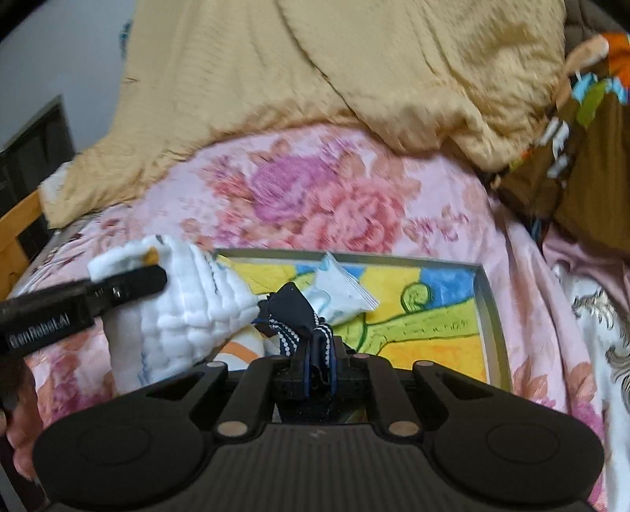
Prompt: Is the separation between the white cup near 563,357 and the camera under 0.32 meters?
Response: No white cup in view, so I can't say.

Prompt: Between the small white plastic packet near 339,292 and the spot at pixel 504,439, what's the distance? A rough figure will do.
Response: 0.24 meters

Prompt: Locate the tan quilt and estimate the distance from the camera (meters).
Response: 315,59, 0.47 meters

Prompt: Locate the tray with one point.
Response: 492,315

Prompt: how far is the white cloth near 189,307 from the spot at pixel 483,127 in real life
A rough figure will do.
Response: 0.45 meters

